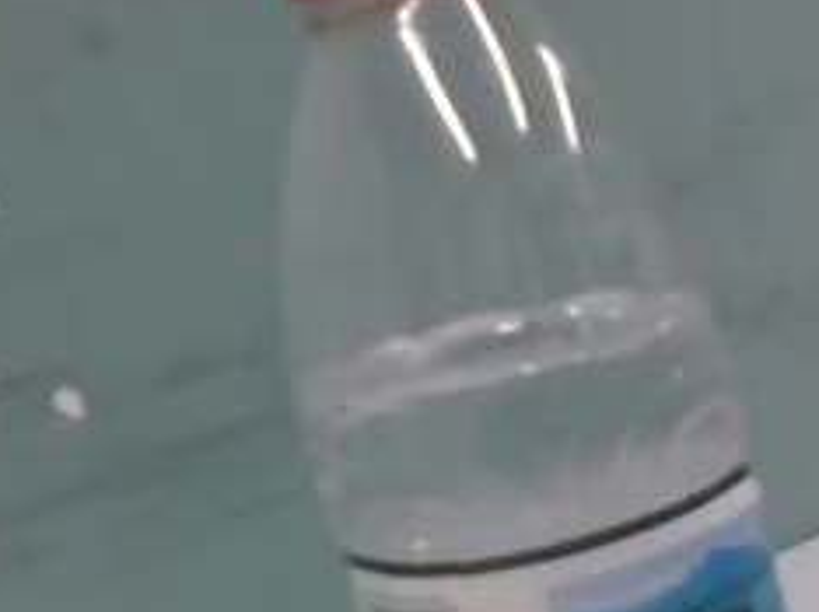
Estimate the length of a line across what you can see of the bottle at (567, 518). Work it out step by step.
Real size ≈ 5.8 cm
Endpoints: (355, 580), (745, 468)
Size in pixels = √((745 - 355)² + (580 - 468)²) = 406 px
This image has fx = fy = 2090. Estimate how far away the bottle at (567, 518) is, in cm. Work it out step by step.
Distance from the camera = focal length · real size / size in pixels = 2090 · 5.8 / 406 = 29.9 cm
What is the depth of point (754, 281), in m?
0.68
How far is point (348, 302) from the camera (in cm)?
30.0
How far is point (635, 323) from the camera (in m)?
0.29
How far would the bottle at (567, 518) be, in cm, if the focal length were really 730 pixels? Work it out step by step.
Distance from the camera = focal length · real size / size in pixels = 730 · 5.8 / 406 = 10.4 cm
